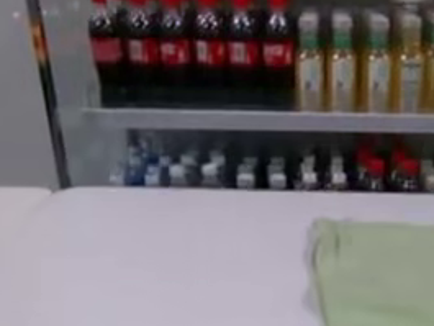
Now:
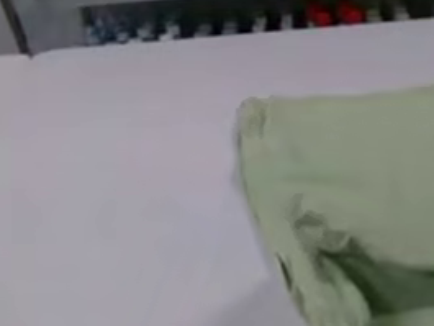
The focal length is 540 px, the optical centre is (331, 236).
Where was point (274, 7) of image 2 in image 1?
[324, 146]
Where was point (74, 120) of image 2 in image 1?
[83, 294]
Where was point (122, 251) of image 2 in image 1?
out of view
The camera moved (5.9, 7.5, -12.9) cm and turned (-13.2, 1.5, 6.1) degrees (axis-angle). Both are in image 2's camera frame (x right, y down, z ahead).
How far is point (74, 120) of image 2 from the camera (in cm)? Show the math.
In image 1: (83, 294)
Lens distortion: small
Corrected for the turn = (83, 294) rotated by (13.2, -1.5, -6.1) degrees = (68, 196)
Parallax in y = 196 - 120 = 76 px
Pixels from centre = 196 - 236 = -40 px
Depth = (focal length * move down - pixels from centre * move ahead) / parallax = (540 * 7.5 - (-40) * (-12.9)) / 76 = (4050 - 516) / 76 = 3534 / 76 = 46.5 cm
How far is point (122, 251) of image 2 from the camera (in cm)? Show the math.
In image 1: out of view, so can't triangulate
Estimated depth: about 32.2 cm
